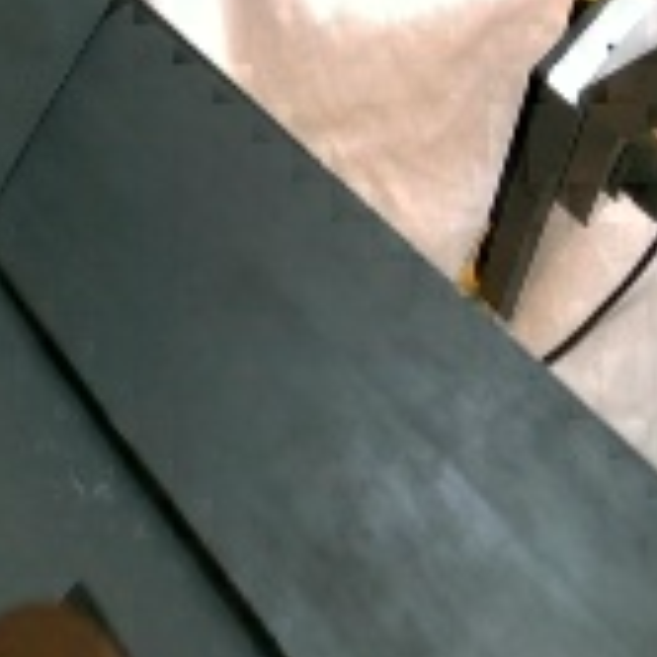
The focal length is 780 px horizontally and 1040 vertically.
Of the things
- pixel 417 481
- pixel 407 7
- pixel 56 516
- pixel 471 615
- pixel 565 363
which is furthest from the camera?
pixel 407 7

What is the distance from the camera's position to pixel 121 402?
1.421 feet

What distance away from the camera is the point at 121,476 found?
415 mm

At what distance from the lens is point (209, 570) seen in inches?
15.67

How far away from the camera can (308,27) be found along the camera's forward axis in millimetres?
638

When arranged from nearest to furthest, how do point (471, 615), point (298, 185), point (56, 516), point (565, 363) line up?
point (56, 516) → point (471, 615) → point (298, 185) → point (565, 363)

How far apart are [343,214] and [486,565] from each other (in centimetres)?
19.3

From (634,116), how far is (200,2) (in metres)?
0.62

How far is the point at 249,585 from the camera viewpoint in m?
0.39

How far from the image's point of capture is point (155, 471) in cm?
41.6

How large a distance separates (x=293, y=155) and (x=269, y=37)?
0.516 feet

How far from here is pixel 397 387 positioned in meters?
0.45

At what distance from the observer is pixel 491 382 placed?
0.46 m

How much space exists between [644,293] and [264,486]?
274 mm

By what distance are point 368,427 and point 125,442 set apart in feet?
0.44

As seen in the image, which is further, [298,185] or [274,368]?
[298,185]

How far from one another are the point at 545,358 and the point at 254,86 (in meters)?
0.29

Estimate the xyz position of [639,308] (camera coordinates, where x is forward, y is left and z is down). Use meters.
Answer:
(0.520, -0.203, -0.011)

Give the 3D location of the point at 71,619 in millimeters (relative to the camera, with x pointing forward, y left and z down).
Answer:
(164, 54, 46)

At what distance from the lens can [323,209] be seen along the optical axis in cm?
51.0

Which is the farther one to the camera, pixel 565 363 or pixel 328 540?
pixel 565 363

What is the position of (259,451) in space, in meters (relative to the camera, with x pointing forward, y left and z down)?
(0.425, 0.038, 0.049)

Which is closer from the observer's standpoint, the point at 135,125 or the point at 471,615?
the point at 471,615
